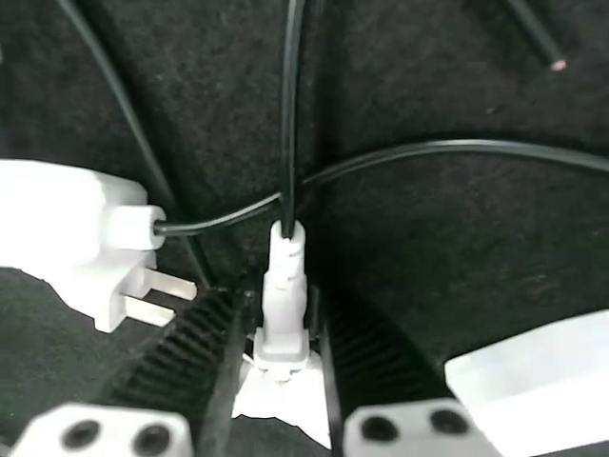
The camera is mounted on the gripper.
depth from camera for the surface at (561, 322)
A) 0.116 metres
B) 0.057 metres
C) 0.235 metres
A) 0.116 metres
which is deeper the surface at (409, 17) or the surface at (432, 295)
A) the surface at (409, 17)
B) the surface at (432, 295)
B) the surface at (432, 295)
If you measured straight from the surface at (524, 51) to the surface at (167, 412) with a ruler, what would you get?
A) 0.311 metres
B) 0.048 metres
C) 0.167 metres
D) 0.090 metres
D) 0.090 metres
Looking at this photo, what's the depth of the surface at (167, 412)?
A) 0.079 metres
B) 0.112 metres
A) 0.079 metres
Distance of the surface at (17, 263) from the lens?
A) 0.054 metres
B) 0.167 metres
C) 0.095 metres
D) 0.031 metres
C) 0.095 metres
